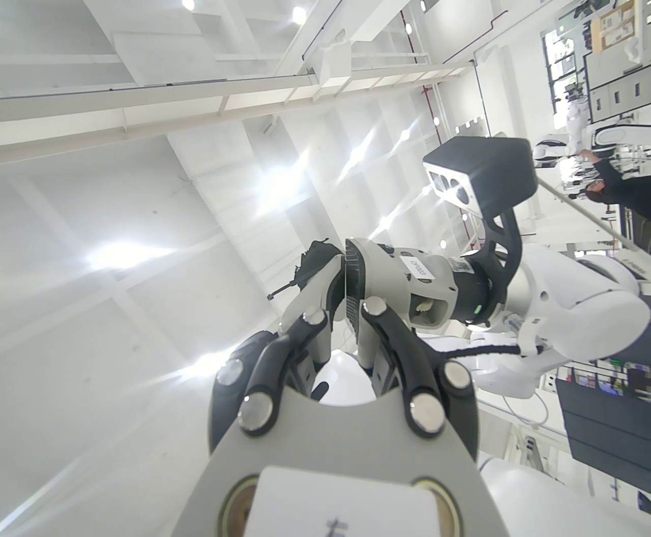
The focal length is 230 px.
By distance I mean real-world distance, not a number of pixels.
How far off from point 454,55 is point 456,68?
25.2 cm

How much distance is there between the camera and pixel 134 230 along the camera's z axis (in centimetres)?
225.8

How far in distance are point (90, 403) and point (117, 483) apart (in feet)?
2.480

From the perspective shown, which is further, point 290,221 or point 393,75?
point 393,75

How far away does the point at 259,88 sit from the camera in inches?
98.99

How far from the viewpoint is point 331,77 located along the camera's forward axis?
2843 mm

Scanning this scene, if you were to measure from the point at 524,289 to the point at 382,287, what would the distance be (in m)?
0.167

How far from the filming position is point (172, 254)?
243.3cm

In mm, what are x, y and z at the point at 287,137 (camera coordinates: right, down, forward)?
(-872, -1717, 3394)

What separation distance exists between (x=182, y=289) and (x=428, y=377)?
3073 millimetres

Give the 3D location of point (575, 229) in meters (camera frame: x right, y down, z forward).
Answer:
(5.175, -0.485, 5.094)

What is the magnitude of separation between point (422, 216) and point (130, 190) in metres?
5.281

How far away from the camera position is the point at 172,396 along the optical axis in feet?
7.553

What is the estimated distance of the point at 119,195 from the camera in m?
2.261

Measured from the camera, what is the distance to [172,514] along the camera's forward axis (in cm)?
223.4

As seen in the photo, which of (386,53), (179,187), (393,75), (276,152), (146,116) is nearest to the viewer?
(146,116)

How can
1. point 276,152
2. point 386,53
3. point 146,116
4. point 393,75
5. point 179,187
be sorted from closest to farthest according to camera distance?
point 146,116 < point 179,187 < point 276,152 < point 393,75 < point 386,53

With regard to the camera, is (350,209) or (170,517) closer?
(170,517)

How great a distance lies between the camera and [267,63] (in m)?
3.286

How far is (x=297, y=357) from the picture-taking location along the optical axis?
0.081m

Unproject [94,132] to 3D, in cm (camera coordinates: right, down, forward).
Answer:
(-217.0, -103.0, 196.1)

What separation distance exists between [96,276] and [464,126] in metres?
7.546

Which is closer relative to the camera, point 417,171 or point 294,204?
point 294,204
